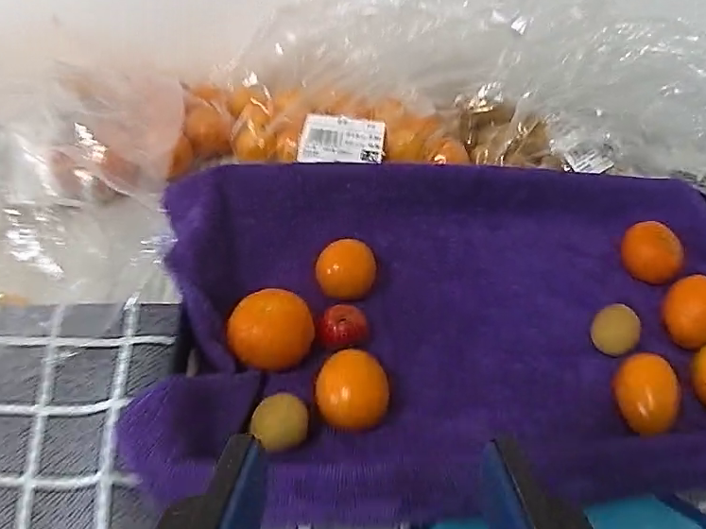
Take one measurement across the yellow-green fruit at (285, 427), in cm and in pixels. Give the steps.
Actual size: about 2.4 cm
Edge pixels: (262, 400), (300, 444)
Apparent size = sqrt((300 - 262)^2 + (444 - 400)^2) = 58 px
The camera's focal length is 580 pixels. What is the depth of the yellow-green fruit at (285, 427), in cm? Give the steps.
Depth = focal length * actual size / apparent size = 580 * 2.4 / 58 = 24.0 cm
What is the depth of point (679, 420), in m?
0.263
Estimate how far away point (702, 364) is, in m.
0.267
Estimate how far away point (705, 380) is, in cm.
26.3
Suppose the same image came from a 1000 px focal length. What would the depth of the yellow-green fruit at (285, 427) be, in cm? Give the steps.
Depth = focal length * actual size / apparent size = 1000 * 2.4 / 58 = 41.4 cm
